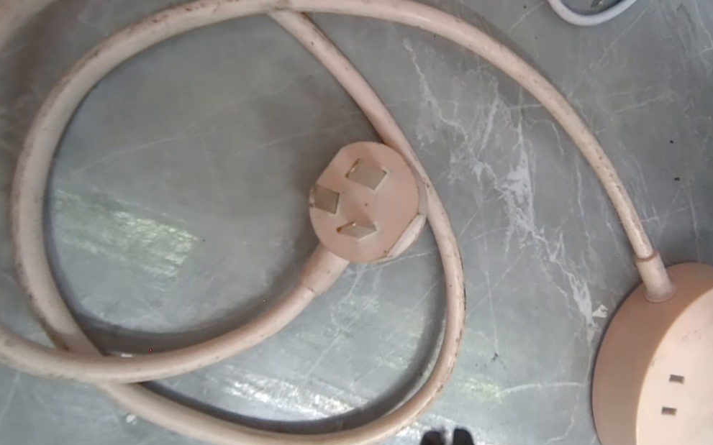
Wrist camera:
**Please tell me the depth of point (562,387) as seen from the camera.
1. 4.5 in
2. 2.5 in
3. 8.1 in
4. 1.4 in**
3.

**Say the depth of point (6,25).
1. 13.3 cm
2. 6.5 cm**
1.

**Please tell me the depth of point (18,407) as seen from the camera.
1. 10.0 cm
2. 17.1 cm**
2.

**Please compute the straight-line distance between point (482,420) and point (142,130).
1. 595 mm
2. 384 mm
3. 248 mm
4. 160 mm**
4.

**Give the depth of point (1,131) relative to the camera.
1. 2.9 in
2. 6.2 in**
2.

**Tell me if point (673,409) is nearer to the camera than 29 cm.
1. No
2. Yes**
2.

